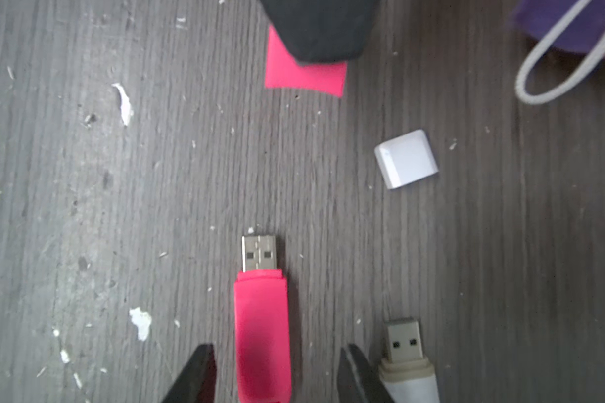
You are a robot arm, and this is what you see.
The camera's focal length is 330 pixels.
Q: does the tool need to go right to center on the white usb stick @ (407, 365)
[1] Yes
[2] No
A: [1] Yes
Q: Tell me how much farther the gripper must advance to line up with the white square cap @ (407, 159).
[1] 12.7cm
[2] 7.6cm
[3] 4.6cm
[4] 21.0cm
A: [3] 4.6cm
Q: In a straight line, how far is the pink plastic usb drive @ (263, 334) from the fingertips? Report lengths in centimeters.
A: 1.7cm
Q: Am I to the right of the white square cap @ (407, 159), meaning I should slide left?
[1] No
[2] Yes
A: [1] No
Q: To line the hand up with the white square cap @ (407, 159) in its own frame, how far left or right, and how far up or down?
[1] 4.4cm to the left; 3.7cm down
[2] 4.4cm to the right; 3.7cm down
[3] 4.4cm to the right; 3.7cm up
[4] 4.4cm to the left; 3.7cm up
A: [3] 4.4cm to the right; 3.7cm up
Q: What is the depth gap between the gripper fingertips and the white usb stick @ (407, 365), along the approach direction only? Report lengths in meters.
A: 0.012m
